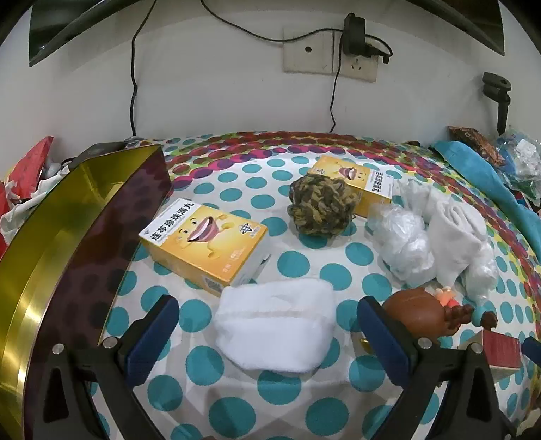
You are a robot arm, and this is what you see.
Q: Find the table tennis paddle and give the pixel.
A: I don't see the table tennis paddle anywhere in the frame.
Q: Find the tablecloth and give the pixel.
A: (306, 386)
